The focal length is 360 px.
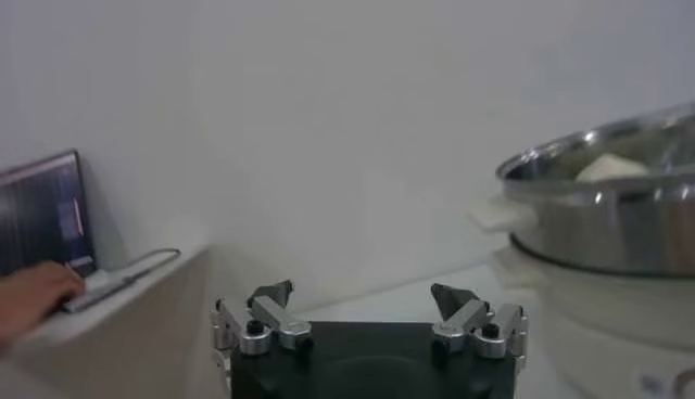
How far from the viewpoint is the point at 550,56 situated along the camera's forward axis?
60.1cm

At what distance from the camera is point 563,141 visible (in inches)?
17.39

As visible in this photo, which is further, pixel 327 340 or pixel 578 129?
pixel 578 129

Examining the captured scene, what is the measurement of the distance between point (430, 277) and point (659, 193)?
0.487 meters

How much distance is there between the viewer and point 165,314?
77.7cm

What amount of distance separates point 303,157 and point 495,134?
1.159ft

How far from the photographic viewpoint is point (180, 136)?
706 millimetres

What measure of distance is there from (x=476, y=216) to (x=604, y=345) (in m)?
0.149

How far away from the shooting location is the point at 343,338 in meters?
0.156

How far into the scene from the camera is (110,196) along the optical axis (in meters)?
0.743

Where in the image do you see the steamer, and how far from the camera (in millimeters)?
[607,217], 252 millimeters

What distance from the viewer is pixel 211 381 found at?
0.799m

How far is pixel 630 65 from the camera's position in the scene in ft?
1.929

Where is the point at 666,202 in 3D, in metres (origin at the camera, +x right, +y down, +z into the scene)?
(0.201, 0.001, 0.225)

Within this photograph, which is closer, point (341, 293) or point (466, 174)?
point (466, 174)

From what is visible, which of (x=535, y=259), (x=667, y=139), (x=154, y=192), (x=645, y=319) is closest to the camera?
(x=645, y=319)

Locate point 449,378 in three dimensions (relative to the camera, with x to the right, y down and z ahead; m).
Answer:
(0.036, 0.065, 0.129)

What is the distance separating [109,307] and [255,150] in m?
0.356
